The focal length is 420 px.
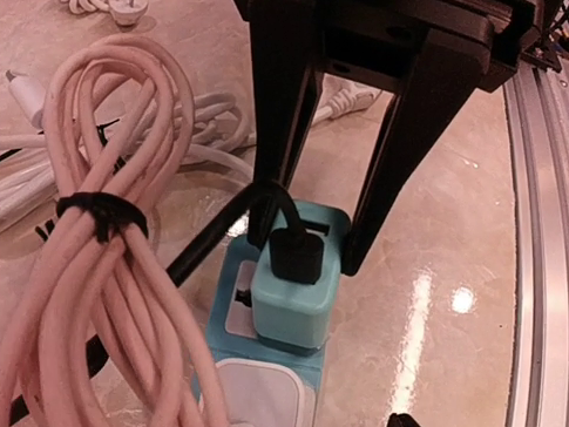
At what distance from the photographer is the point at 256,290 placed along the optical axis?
4.78 inches

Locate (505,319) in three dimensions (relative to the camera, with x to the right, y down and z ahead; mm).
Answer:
(124, 59, 206)

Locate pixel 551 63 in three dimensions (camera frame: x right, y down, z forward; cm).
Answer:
(29.6, -16.9, 37.4)

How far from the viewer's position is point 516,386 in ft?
0.600

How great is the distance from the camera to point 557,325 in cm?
20.5

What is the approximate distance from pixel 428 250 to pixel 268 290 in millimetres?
137

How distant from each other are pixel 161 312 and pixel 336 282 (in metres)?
0.061

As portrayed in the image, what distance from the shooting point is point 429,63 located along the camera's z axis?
0.339 feet

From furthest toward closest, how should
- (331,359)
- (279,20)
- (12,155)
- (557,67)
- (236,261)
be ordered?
(557,67) > (12,155) > (331,359) > (236,261) > (279,20)

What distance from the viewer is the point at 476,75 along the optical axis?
3.98 inches

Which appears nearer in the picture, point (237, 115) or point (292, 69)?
point (292, 69)

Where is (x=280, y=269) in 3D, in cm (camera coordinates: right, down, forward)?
(-0.1, 1.6, 12.0)

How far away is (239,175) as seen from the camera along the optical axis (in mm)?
239

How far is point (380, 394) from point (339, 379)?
2.1 cm

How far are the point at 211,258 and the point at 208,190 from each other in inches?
1.72

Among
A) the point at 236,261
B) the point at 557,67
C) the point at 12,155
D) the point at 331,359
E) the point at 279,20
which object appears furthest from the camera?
the point at 557,67

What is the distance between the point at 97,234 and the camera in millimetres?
77

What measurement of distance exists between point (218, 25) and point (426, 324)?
0.294m

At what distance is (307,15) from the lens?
0.359 feet

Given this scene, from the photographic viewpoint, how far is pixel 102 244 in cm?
7.7

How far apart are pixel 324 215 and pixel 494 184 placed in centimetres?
18.6

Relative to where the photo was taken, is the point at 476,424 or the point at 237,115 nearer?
the point at 476,424

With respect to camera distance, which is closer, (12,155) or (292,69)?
(292,69)
